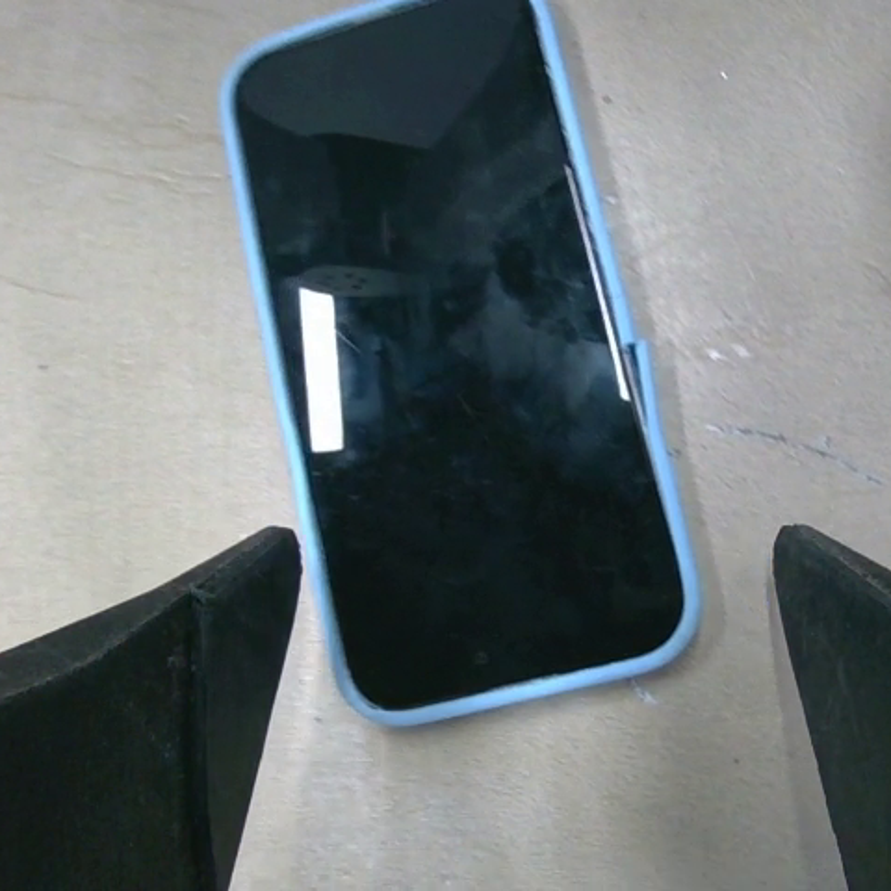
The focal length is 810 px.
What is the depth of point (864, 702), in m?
0.11
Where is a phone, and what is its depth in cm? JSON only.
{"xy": [492, 529], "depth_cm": 16.9}
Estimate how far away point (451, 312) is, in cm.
17.5
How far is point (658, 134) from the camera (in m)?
0.17
